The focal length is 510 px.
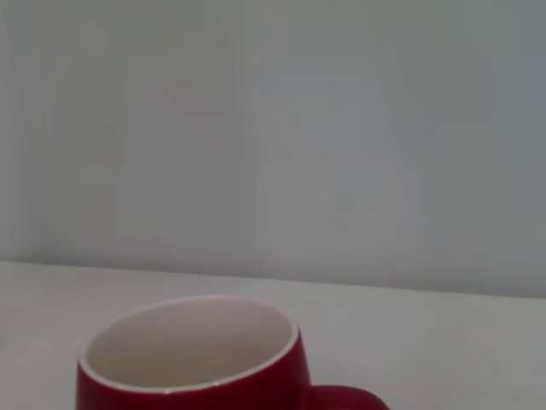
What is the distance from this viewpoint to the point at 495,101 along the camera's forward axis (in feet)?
1.501

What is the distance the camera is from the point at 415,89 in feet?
1.536

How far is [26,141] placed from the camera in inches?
22.10

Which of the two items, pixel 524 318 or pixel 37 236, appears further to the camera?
pixel 37 236

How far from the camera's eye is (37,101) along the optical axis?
546mm

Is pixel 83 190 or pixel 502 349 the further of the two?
pixel 83 190

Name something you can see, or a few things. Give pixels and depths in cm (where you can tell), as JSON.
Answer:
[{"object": "plain pale wall", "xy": [273, 129], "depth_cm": 50.4}, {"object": "red cup", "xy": [192, 363]}]

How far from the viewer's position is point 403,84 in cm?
46.9

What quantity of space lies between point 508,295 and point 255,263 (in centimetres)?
25.2

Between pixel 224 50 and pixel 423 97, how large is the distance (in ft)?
0.625

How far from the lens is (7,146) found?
567 mm

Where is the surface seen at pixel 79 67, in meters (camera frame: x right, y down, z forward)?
(-0.201, -0.141, 0.527)

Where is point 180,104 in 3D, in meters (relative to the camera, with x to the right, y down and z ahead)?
(-0.098, -0.101, 0.516)

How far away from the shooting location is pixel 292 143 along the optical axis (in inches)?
19.85

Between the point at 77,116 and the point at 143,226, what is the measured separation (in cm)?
13.3

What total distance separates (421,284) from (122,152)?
1.102 ft

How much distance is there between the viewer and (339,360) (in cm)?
38.5
